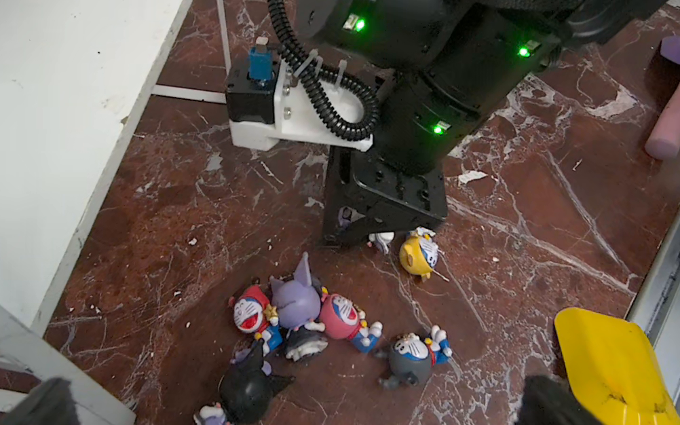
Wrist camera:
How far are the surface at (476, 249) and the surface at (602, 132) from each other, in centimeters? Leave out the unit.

20.0

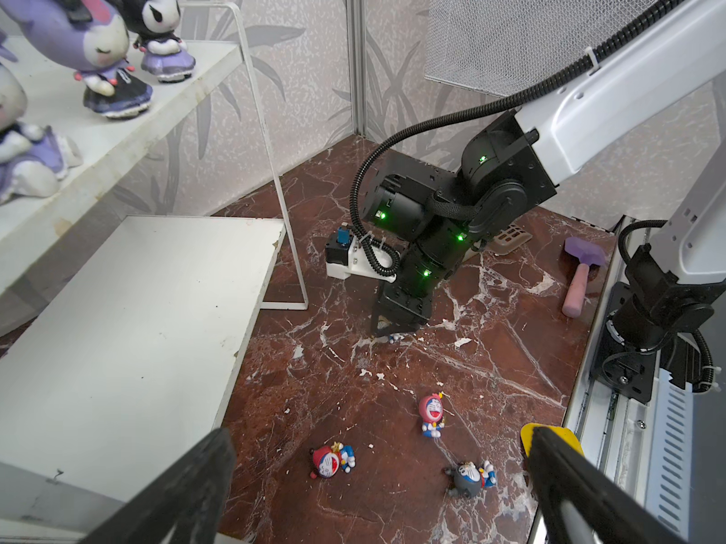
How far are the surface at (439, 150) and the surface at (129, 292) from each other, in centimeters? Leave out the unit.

75.6

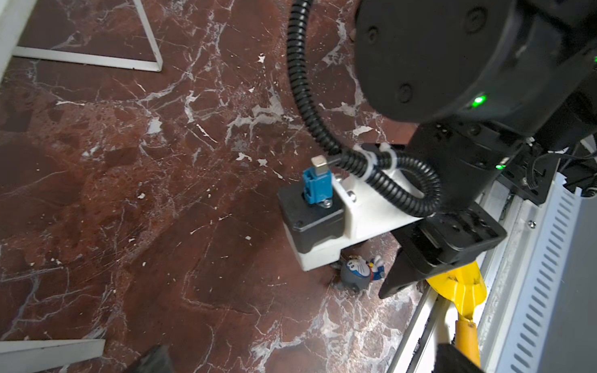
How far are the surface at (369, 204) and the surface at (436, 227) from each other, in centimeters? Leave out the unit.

4.6

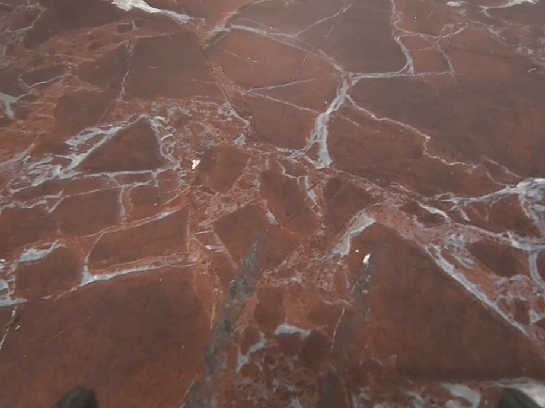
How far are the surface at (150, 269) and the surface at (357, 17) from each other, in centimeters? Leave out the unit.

24.0

